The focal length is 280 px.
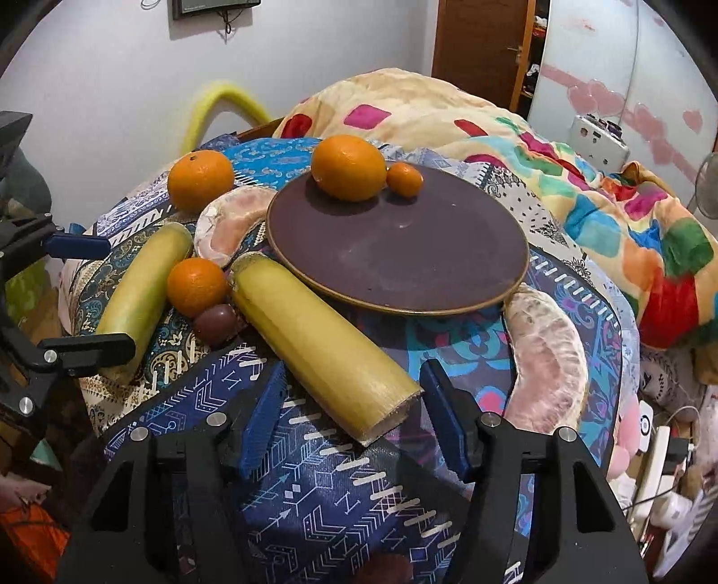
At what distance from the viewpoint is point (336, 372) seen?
4.04 inches

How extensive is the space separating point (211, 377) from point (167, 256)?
85 mm

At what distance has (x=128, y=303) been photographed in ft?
0.390

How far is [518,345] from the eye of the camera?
0.141 metres

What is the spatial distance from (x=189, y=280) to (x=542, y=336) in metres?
0.203

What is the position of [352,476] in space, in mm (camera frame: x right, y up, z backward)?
(0, -77, -102)

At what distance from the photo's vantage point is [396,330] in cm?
15.1

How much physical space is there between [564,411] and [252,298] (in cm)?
16.9

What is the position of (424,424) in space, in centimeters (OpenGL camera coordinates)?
(3.5, -6.0, -11.9)

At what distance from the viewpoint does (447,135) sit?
448 mm

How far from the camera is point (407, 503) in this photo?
9.4 cm

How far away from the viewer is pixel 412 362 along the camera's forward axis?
0.460 feet

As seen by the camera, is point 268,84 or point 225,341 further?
point 268,84

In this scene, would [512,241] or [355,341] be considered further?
[512,241]

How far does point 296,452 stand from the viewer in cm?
10.7

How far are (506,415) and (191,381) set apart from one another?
16.4 centimetres

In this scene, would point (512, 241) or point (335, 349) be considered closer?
point (335, 349)

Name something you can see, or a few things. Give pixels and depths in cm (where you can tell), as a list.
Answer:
- dark passion fruit [216,324]: 13.3 cm
- wooden door [480,45]
- dark purple plate [404,260]: 18.1 cm
